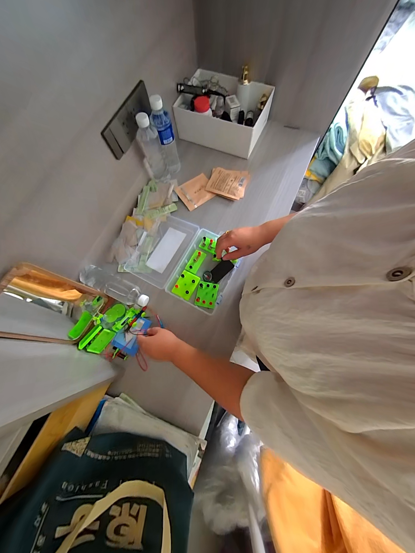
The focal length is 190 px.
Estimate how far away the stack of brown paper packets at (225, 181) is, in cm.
66.8
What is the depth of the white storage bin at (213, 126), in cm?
68.2
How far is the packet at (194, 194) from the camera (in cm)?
67.0
